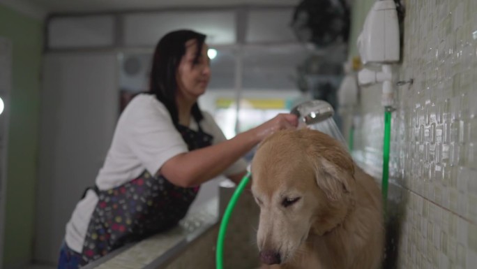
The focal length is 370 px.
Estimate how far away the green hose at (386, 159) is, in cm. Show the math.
Opposite edges: (388, 107), (384, 212)
True span ~ 23.1 cm
Span in pixels = sqrt((388 - 384)**2 + (212 - 107)**2) = 105 px
Distance = focal length * true span / span in pixels = 370 * 23.1 / 105 = 81.4 cm
